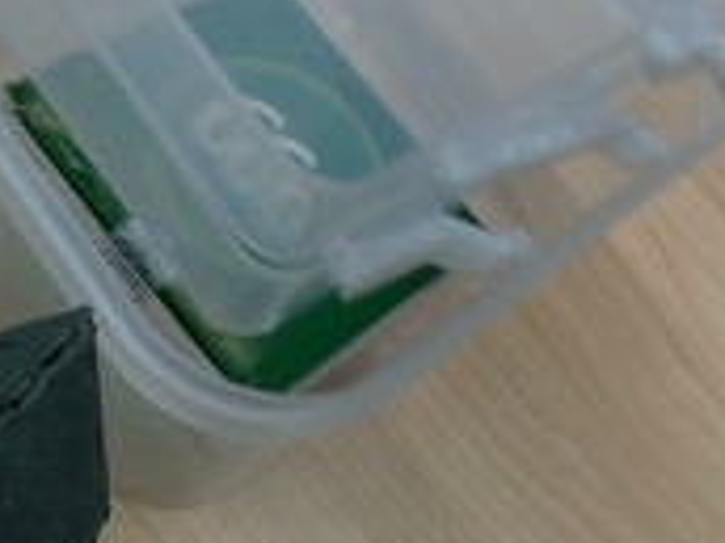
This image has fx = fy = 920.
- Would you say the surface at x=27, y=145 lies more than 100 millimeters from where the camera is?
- yes
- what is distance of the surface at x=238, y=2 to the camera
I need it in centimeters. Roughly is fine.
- About 22 centimeters from the camera.
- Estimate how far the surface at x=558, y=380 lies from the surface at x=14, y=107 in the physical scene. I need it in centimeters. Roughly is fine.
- Straight line: 19 centimeters.
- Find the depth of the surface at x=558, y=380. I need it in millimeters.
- About 304 millimeters.
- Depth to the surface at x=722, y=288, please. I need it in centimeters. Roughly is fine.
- 35 centimeters.
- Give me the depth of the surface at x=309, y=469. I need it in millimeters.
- Roughly 259 millimeters.
